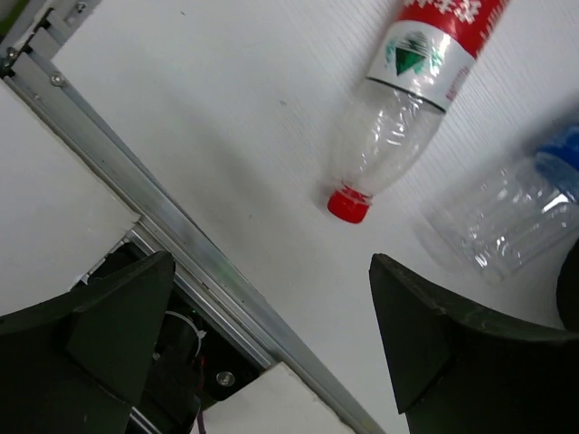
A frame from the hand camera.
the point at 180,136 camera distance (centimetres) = 31
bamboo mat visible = nope
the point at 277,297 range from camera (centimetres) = 35
